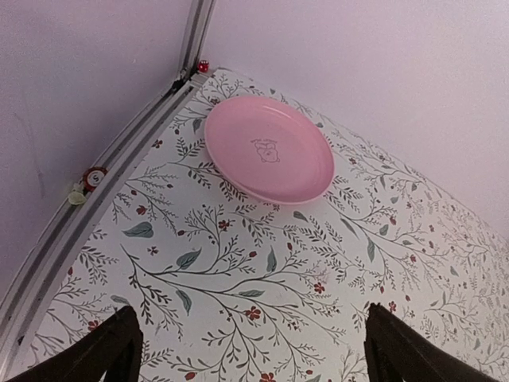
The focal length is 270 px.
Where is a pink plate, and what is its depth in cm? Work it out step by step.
Position in the image: (267, 149)
Opposite edges: (207, 118), (330, 180)
Size in the image = √((330 - 207)² + (180 - 118)²) = 138 px
Real size ≈ 19.4 cm
Distance = focal length × real size / size in the image = 270 × 19.4 / 138 = 38.0 cm
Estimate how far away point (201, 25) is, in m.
0.42
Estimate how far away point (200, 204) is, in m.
0.32
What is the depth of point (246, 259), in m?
0.30
